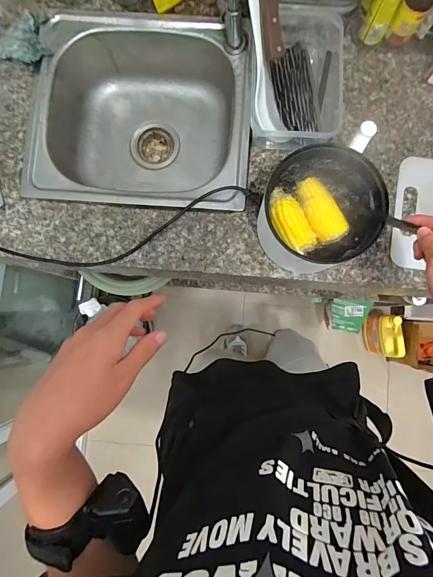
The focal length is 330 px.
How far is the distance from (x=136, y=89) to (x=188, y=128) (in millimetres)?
147

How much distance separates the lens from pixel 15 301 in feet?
3.360

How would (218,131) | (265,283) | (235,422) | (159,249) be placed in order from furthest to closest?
(265,283), (218,131), (159,249), (235,422)

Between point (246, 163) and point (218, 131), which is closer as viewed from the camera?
point (246, 163)

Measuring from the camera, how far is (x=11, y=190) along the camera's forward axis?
61.1 centimetres

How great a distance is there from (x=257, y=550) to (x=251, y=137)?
587 millimetres

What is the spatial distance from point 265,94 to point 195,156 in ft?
0.713

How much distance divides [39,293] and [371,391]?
1.240 meters

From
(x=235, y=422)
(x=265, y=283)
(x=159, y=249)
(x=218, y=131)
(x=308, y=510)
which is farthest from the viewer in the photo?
(x=265, y=283)

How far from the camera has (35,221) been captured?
60.4 cm

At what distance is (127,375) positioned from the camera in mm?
281

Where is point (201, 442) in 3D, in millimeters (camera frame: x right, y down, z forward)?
(-16, 158, 342)

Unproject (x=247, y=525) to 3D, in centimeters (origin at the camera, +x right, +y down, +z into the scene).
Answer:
(2.0, 15.1, 21.4)

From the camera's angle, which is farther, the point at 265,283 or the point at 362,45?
the point at 265,283

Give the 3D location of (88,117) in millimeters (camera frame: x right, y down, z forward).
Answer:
(-278, -372, 729)

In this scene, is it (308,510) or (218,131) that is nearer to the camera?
(308,510)

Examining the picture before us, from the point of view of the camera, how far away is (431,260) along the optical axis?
379mm

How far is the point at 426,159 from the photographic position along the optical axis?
23.22 inches

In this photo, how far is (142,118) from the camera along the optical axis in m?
0.765

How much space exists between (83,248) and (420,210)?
23.60 inches

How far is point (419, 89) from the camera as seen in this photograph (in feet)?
1.988

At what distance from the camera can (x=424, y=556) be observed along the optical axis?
0.595ft

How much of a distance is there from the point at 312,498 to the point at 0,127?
753mm
